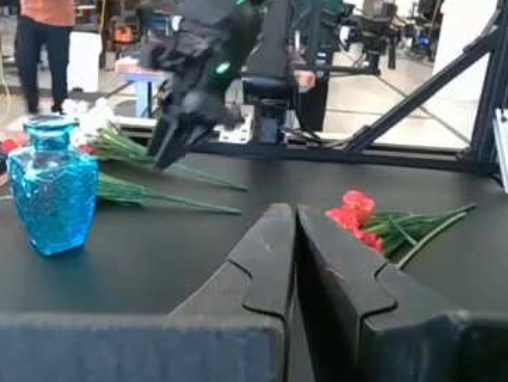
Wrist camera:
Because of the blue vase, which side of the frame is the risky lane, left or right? Left.
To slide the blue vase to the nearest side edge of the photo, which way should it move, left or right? Left.
